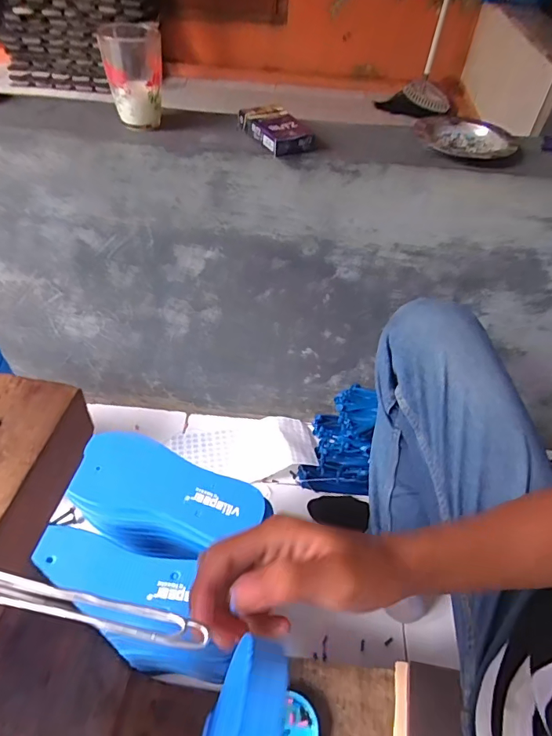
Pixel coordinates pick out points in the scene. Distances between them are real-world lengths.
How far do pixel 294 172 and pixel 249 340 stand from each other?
11.46 inches

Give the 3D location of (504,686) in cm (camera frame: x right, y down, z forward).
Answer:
(19.2, 26.8, 37.9)

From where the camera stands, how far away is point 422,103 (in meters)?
1.877

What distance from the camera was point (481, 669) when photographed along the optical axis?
1.353 feet

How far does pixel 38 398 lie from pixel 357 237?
0.468 meters

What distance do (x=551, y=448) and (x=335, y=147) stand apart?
2.272 ft

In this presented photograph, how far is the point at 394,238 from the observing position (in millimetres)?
591

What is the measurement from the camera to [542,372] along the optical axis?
728 mm

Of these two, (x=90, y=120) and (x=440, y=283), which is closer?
(x=90, y=120)

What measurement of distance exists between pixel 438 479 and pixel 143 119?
0.532m

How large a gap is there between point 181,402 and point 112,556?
44.9cm

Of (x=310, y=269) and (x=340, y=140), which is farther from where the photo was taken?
(x=310, y=269)

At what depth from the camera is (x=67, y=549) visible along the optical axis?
0.469 m

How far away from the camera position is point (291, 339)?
734 millimetres

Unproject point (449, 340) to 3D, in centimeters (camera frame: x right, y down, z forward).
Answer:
(17.5, -2.8, 45.4)

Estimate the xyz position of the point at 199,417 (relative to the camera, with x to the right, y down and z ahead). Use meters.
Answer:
(-0.152, 0.098, 0.897)

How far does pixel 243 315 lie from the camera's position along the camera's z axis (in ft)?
2.314

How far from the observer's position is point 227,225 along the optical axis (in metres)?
0.594

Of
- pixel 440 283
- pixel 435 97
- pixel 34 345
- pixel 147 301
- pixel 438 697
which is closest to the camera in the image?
pixel 438 697

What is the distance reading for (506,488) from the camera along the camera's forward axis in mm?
442

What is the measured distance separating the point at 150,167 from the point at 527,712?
2.112 ft

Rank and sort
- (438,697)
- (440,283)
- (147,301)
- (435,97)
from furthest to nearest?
(435,97) → (147,301) → (440,283) → (438,697)

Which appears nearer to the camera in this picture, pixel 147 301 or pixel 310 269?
pixel 310 269
